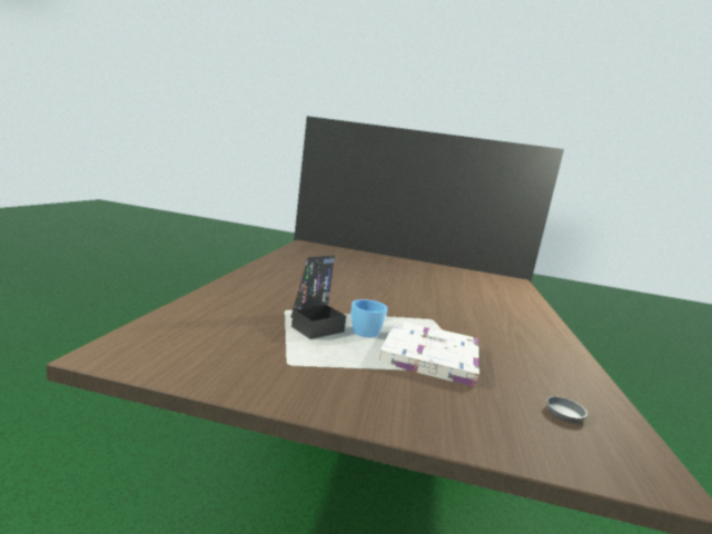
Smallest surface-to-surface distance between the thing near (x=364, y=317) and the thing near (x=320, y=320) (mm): 11 mm
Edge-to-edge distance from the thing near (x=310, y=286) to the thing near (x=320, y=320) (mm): 8 mm
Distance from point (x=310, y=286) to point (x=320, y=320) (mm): 93 mm
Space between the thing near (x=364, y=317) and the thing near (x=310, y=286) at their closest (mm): 67 mm
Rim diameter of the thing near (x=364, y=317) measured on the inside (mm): 67 mm
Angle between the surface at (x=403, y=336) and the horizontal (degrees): 0°
